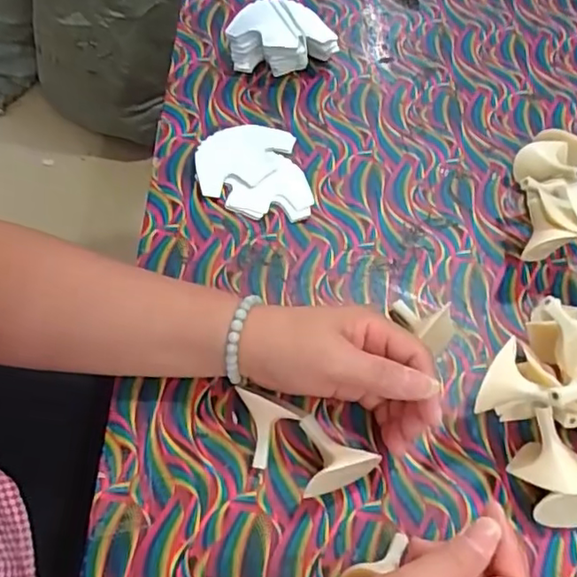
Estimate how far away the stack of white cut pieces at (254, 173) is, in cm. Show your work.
Endpoints: (195, 175), (305, 175)
True size ≈ 9.6 cm
Size in pixels = 305 - 195 = 110 px
Focal length ≈ 600 px
Depth = focal length × true size / size in pixels = 600 × 9.6 / 110 = 52.4 cm
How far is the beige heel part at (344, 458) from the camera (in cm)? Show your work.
Endpoints: (310, 414), (310, 498)
True size ≈ 5.4 cm
Size in pixels = 498 - 414 = 84 px
Depth = focal length × true size / size in pixels = 600 × 5.4 / 84 = 38.6 cm
